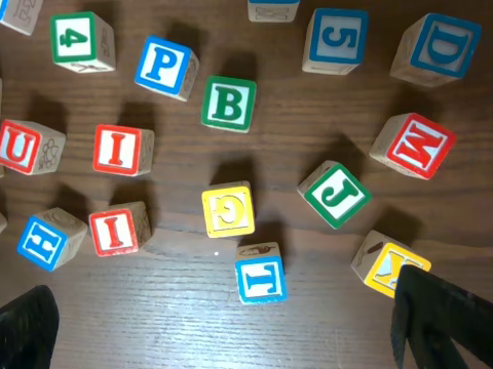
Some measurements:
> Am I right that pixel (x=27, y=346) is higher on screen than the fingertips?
no
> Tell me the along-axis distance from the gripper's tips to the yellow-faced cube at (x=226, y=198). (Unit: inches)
4.5
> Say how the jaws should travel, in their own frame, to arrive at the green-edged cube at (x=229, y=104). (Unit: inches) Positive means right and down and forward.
[0.3, -1.2, 5.2]
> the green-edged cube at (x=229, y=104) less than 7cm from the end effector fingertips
no
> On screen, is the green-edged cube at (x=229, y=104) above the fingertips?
yes
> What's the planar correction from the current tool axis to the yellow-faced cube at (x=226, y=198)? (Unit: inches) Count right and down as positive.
[0.2, 1.0]
